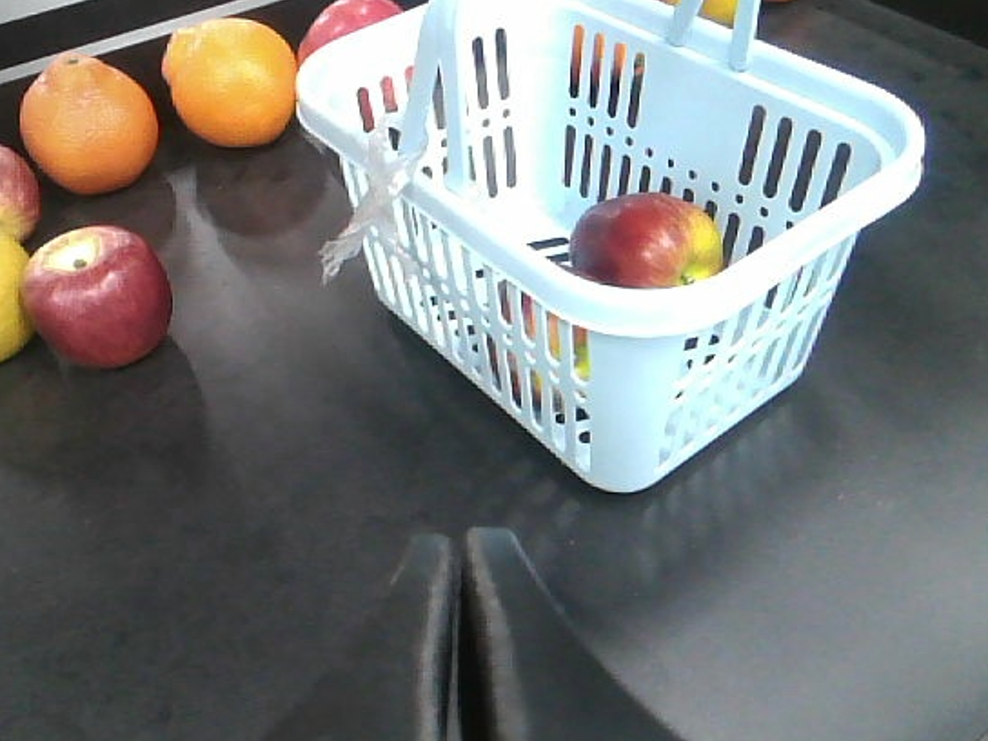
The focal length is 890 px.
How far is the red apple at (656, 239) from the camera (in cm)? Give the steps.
Physical size ≈ 8.0 cm
Edges: (571, 239), (721, 239)
Size in pixels = 721 − 571 = 150 px
Distance = focal length × physical size ÷ size in pixels = 890 × 8.0 ÷ 150 = 47.5 cm
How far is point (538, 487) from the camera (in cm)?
45.4
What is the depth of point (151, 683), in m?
0.397
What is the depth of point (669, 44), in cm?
47.8
